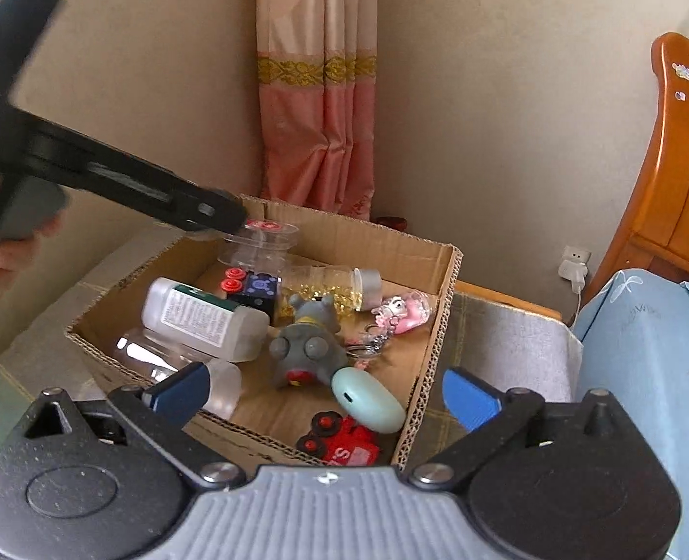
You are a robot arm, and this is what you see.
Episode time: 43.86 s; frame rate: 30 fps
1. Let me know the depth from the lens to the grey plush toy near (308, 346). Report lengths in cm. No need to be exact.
25 cm.
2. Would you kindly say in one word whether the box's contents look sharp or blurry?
Sharp
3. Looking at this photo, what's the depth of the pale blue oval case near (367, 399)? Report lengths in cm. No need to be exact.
22 cm.
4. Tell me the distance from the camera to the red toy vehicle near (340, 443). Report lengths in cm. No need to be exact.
21 cm.
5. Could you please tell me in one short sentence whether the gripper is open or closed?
The gripper is open.
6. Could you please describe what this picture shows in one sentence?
A gripper is held over a cardboard box of bottles, toys and other small items in a room with a pink curtain and a wooden-framed piece of furniture.
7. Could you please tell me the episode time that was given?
43.86 s
